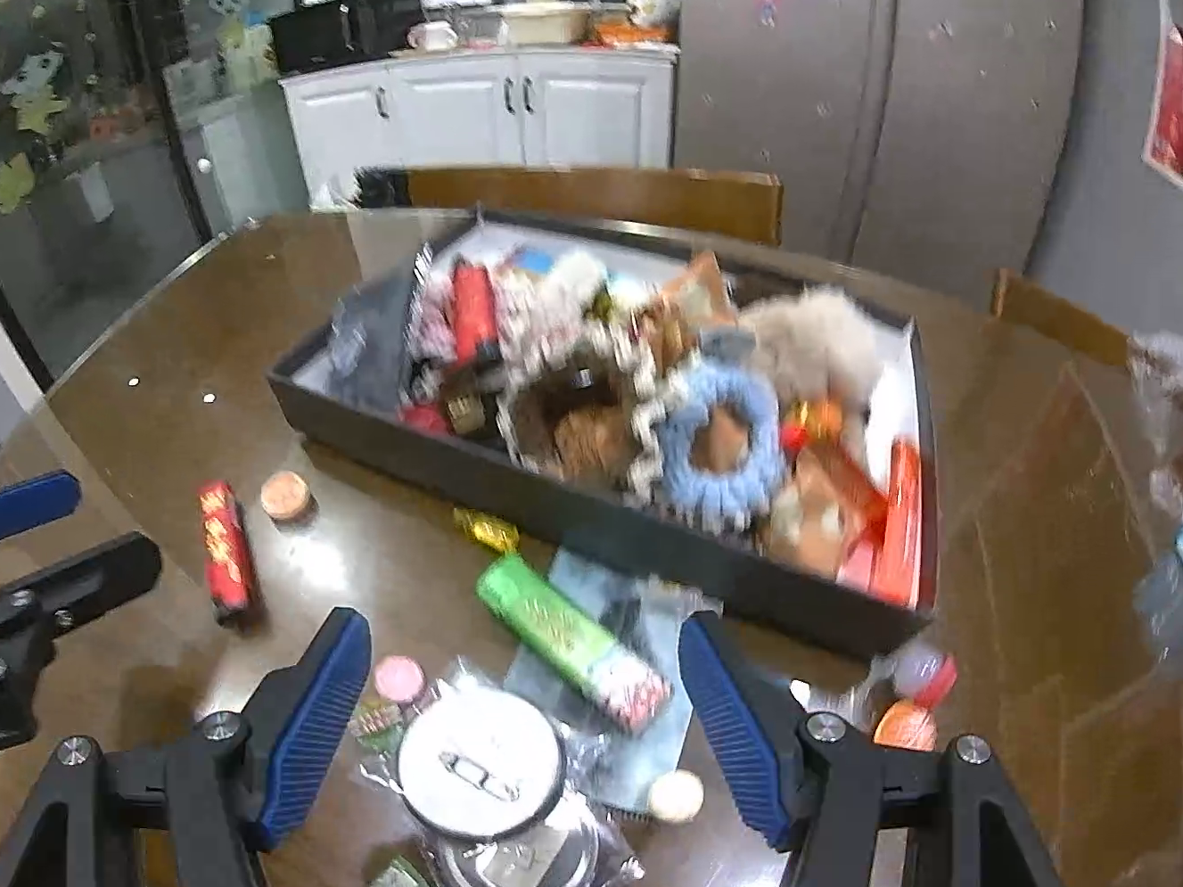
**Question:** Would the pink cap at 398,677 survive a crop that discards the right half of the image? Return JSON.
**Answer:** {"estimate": "yes"}

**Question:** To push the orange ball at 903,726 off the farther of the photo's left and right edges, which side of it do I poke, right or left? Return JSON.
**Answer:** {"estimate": "right"}

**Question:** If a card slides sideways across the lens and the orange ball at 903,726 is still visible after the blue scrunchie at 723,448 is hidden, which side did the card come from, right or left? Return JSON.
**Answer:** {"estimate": "left"}

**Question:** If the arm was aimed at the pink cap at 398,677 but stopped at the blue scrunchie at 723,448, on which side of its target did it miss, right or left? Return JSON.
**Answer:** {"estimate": "right"}

